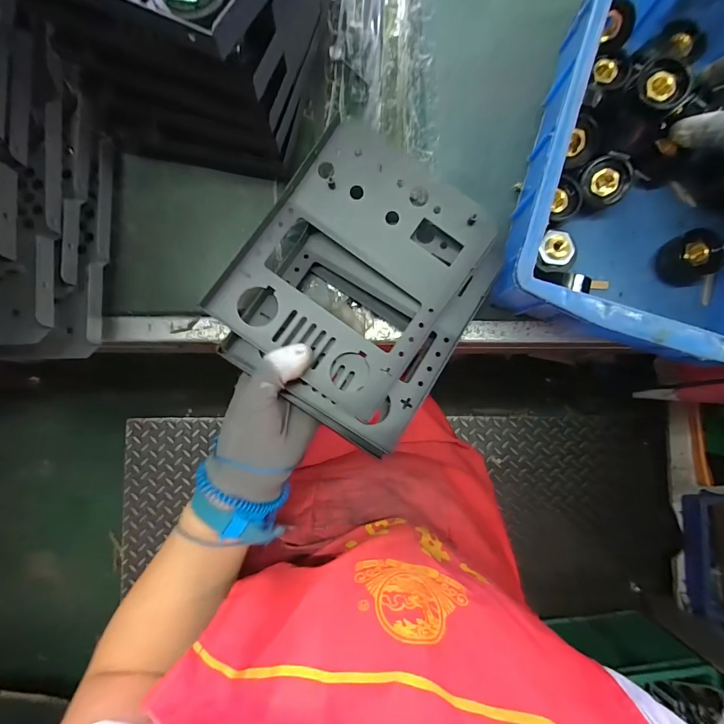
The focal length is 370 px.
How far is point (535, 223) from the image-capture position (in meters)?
0.243

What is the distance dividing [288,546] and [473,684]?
0.627 ft

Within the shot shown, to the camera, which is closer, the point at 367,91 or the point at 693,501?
the point at 367,91

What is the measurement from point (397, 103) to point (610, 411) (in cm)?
101.9

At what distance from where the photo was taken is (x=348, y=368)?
291 millimetres

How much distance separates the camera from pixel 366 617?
234 mm

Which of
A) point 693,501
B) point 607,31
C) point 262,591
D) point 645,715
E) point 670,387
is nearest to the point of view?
point 645,715

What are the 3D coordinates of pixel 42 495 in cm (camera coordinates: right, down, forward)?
(-96.4, 40.3, 111.6)

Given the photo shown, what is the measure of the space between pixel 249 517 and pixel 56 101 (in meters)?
0.344

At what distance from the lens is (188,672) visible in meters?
0.209

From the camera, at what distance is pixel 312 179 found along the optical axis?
28.8 cm

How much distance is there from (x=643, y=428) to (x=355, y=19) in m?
1.122

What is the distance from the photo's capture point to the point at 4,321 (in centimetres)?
25.8

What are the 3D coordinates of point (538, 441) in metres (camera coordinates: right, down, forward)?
(0.509, 0.229, 1.067)

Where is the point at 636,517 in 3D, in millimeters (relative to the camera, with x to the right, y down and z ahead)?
(754, 427, 1016)

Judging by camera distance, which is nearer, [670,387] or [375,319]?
[375,319]

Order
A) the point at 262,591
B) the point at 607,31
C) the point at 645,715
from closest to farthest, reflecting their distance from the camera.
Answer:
the point at 645,715 < the point at 262,591 < the point at 607,31

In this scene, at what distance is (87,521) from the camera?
1.152 m

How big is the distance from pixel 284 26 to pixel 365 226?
5.03 inches

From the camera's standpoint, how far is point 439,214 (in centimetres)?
28.9

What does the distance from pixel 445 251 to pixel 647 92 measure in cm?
18.3

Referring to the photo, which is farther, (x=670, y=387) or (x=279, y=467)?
(x=670, y=387)

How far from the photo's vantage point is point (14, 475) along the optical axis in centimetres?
109.7
